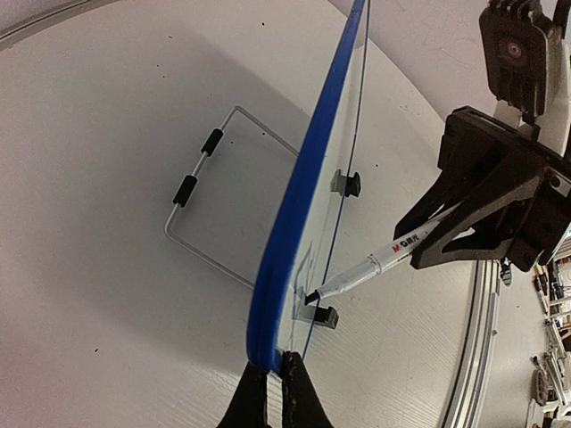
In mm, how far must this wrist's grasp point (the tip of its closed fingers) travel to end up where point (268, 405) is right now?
177

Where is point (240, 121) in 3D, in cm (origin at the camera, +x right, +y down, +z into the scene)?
(-4.1, -9.4, 31.9)

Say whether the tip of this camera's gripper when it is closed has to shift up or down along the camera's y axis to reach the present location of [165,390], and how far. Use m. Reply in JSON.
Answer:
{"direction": "down", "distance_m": 0.083}

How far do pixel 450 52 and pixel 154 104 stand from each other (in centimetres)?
64.6

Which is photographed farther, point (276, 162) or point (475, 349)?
point (475, 349)

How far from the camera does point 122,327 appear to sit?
0.191 metres

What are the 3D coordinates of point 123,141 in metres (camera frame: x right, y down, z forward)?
(-0.137, -0.060, 0.242)

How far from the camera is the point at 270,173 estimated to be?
31.3 cm

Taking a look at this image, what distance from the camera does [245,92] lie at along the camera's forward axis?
1.114ft

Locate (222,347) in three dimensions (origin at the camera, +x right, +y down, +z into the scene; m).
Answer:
(-0.044, 0.111, 0.223)

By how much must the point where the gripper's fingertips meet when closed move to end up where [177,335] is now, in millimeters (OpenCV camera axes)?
(-76, 45, 116)

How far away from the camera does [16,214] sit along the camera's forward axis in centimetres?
17.4

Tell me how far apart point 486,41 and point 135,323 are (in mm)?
279

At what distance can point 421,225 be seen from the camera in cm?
14.0

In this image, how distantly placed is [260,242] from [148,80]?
0.203 meters

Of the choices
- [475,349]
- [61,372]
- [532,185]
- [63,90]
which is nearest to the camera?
[532,185]

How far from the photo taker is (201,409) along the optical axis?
0.636 ft

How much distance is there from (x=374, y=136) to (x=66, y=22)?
0.455m

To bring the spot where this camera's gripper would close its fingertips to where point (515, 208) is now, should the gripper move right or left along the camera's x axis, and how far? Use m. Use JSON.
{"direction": "right", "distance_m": 0.133}

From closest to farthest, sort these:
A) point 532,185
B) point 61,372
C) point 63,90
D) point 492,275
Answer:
1. point 532,185
2. point 61,372
3. point 63,90
4. point 492,275

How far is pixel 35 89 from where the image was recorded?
0.211m

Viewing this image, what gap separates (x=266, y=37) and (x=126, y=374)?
45.1 cm

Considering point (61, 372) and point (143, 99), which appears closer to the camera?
point (61, 372)

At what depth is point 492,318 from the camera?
43.4 centimetres

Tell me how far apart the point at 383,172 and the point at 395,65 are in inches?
15.94

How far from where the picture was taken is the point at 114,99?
0.251 meters

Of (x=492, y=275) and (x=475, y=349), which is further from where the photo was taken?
(x=492, y=275)
